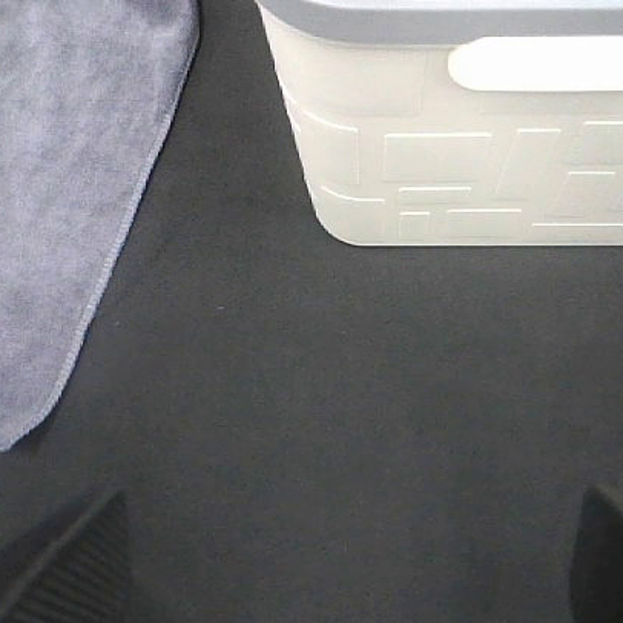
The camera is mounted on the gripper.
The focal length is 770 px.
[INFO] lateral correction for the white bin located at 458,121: Right.
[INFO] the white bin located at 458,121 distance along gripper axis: 228 millimeters.
